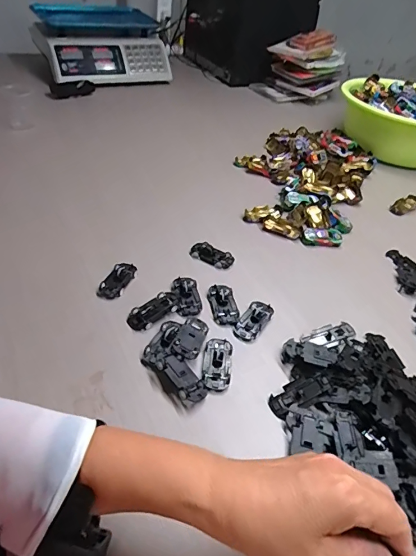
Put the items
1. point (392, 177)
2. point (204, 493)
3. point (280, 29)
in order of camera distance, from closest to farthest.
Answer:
point (204, 493) < point (392, 177) < point (280, 29)

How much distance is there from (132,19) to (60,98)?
41.9cm

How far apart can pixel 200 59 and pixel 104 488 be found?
1325 mm

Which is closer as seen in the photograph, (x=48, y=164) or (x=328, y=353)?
(x=328, y=353)

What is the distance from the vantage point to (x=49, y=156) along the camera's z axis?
1.044 metres

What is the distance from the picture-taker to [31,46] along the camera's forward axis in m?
1.287

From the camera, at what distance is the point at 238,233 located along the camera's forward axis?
670mm

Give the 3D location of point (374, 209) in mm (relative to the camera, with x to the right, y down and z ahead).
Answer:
(309, -126, 753)

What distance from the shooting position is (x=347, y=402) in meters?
0.412

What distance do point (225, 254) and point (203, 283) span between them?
7.1 centimetres

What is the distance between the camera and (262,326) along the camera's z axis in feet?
1.632

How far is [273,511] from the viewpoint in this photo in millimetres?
244

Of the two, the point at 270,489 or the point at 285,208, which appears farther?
the point at 285,208

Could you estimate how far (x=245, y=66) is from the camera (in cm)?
125.9

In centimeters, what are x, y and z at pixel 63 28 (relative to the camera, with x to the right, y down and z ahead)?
(-37.7, -64.6, 102.8)

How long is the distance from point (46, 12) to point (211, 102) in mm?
548

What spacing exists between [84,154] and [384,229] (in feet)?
2.569

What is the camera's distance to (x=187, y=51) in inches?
54.09

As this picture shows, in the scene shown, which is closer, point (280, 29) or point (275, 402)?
point (275, 402)

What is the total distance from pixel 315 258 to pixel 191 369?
11.71 inches

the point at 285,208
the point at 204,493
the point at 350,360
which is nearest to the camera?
the point at 204,493

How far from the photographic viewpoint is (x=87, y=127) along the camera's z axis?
1.018 meters

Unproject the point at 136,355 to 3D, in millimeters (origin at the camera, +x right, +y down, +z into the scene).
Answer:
(-80, 85, 448)
